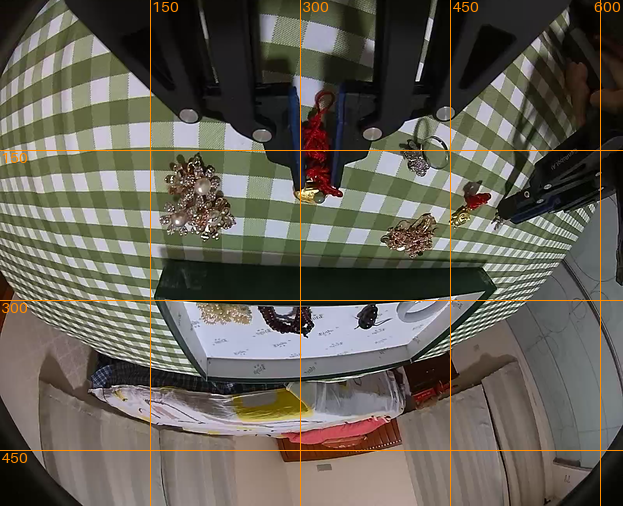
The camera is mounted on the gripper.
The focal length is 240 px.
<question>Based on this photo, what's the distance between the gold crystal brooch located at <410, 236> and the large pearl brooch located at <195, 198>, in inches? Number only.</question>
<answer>5.9</answer>
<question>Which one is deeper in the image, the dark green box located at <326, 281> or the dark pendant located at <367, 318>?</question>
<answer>dark pendant</answer>
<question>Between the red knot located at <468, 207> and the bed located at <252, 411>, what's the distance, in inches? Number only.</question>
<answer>24.5</answer>
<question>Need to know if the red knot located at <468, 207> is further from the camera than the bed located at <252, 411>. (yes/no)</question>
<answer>no</answer>
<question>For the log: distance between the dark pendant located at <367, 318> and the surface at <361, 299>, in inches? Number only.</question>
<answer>3.3</answer>
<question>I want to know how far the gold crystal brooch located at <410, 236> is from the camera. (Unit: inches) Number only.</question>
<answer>6.8</answer>
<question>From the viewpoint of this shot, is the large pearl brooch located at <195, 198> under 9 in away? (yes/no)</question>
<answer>yes</answer>
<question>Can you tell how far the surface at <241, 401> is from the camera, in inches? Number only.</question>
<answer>19.2</answer>
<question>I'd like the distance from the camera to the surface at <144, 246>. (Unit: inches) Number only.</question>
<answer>5.5</answer>
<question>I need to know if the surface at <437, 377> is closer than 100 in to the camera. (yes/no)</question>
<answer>yes</answer>
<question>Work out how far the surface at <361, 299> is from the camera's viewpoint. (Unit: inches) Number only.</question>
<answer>6.5</answer>
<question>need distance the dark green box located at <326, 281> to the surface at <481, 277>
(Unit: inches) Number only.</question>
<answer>7.3</answer>
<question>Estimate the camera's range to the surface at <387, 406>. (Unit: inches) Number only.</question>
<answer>47.0</answer>
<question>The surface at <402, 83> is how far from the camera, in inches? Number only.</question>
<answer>2.0</answer>
